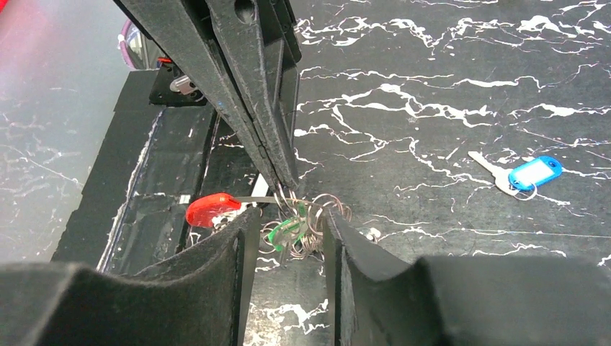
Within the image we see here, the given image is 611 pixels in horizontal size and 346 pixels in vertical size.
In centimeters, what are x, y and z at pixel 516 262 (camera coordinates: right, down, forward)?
(2.3, 0.9, 3.4)

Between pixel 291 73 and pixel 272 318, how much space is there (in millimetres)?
182

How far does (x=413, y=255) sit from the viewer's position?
0.831ft

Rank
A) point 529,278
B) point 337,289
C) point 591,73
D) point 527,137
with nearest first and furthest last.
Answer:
point 529,278 → point 337,289 → point 527,137 → point 591,73

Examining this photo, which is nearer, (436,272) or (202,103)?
(436,272)

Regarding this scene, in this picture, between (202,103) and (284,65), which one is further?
(202,103)

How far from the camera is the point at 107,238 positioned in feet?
0.95

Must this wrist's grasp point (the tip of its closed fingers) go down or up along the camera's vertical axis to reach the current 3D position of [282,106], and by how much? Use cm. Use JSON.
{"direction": "up", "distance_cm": 5.5}

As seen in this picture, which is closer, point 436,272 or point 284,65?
point 436,272

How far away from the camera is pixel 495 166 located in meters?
0.28

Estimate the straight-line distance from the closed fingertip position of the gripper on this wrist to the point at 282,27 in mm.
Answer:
97

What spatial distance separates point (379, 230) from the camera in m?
0.27

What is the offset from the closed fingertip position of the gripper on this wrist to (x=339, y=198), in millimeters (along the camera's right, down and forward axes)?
(38, 3, 134)

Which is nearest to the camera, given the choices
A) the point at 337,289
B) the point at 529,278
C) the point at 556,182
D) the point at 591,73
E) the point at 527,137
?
the point at 529,278

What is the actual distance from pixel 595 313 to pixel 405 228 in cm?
24.3

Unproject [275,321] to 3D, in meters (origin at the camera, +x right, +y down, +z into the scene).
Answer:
(-0.024, 0.113, 0.242)

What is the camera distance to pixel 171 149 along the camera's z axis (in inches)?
13.08

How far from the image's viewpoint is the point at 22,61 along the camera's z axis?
16.91 inches

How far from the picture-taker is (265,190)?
29.2cm

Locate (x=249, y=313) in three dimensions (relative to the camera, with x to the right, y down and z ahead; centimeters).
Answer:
(-4.5, 10.9, 24.6)

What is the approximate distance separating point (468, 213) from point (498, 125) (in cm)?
10.1

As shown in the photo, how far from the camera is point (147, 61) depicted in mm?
398

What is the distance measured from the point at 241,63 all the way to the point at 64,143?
0.33 meters

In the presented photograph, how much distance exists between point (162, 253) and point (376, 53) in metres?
0.31

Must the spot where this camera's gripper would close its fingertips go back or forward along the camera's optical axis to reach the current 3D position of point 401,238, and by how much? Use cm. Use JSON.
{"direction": "forward", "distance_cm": 11.2}

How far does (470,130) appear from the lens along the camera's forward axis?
301mm

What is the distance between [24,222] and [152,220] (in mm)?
135
